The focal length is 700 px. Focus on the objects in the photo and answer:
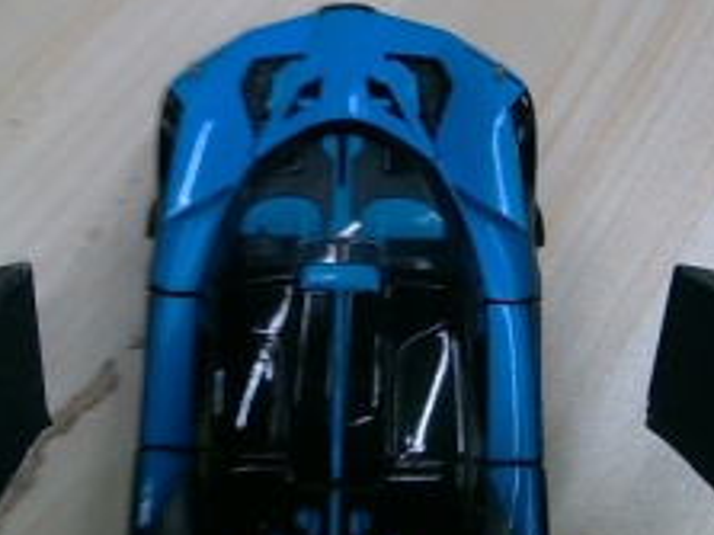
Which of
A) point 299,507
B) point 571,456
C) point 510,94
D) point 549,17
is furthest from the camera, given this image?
point 549,17

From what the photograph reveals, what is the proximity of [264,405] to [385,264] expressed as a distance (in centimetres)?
2.2

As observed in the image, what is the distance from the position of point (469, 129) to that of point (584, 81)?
6.8 cm

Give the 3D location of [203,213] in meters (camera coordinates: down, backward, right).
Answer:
(-0.007, -0.087, -0.020)

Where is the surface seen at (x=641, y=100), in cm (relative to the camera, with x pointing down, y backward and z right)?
(-3.4, -14.7, 5.8)

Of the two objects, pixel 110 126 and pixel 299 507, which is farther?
pixel 110 126

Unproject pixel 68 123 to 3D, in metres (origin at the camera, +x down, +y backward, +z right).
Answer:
(-0.032, -0.145, -0.063)

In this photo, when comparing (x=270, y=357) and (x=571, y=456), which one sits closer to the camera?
(x=270, y=357)

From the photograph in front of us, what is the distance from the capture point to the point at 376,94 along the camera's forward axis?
0.301 ft

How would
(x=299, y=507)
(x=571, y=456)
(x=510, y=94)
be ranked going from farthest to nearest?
(x=571, y=456) → (x=510, y=94) → (x=299, y=507)

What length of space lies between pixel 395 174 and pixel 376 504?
0.130ft

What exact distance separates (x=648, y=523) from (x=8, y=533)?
113 millimetres

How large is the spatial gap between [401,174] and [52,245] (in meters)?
0.08

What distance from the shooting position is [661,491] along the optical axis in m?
0.13

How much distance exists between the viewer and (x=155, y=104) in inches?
5.77

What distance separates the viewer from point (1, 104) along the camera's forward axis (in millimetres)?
146

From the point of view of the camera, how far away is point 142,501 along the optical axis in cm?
7.7

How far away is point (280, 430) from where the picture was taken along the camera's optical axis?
0.258 feet

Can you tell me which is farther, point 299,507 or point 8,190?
point 8,190

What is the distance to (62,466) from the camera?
0.12 m

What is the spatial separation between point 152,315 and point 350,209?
0.03 m

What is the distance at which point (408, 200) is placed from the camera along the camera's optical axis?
8.8 cm

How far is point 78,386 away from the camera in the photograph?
0.425 feet
